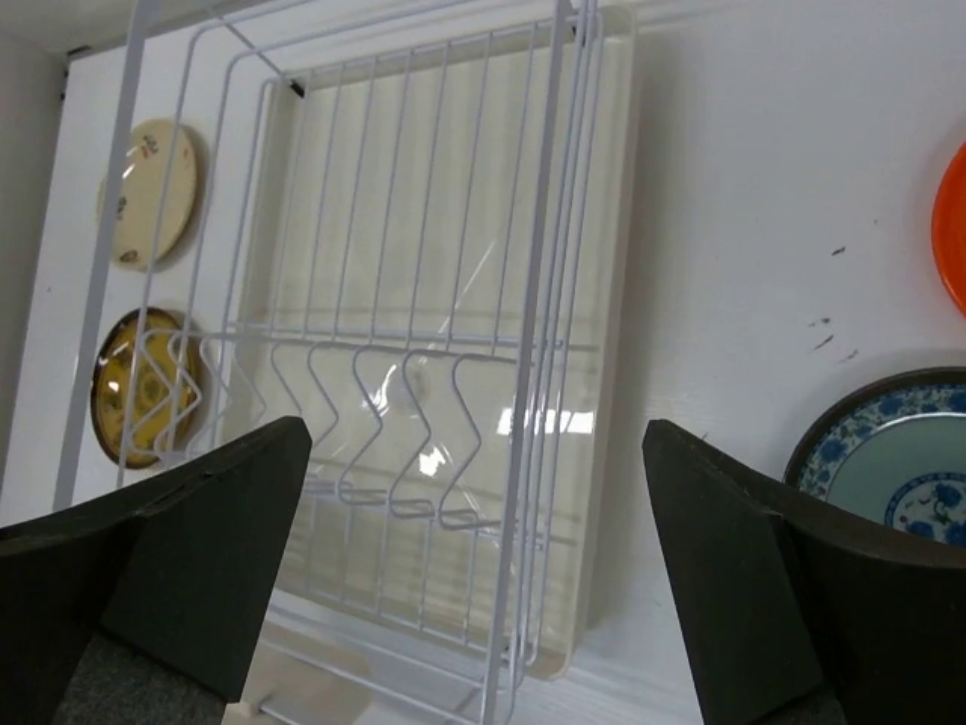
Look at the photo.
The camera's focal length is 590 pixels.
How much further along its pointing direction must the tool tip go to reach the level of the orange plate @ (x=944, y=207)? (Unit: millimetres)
That'd be 154 mm.
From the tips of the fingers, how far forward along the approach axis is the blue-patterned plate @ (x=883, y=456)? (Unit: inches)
2.7 in.
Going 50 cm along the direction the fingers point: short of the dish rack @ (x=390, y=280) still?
no
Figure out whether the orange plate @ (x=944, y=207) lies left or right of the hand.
Right, that's it.
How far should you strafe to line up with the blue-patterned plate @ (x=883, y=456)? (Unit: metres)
Something like 0.196 m to the right.
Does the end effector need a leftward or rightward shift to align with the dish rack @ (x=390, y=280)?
The answer is left.
